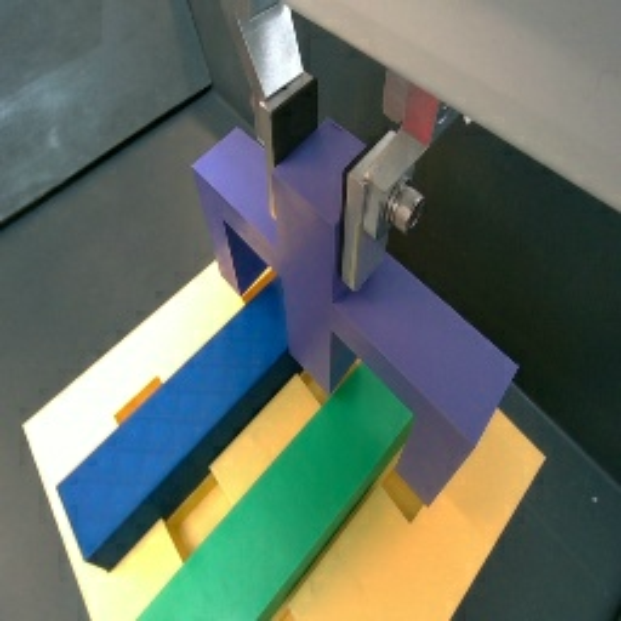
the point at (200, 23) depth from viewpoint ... 452 millimeters
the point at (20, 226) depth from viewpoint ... 395 millimeters
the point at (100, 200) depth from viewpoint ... 406 millimeters
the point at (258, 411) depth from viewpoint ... 242 millimeters
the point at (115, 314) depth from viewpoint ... 342 millimeters
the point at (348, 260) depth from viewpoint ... 131 millimeters
